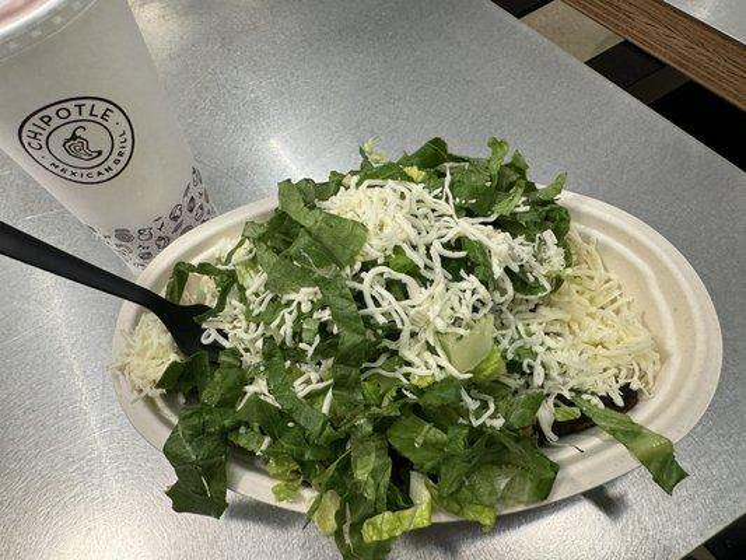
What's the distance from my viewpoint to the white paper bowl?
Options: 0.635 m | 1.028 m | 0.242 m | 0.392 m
0.392 m

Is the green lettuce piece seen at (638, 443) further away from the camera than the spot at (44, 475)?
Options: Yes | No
No

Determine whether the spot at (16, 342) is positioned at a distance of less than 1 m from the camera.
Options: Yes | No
Yes

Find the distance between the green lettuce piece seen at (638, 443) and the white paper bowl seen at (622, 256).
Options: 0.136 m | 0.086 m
0.086 m

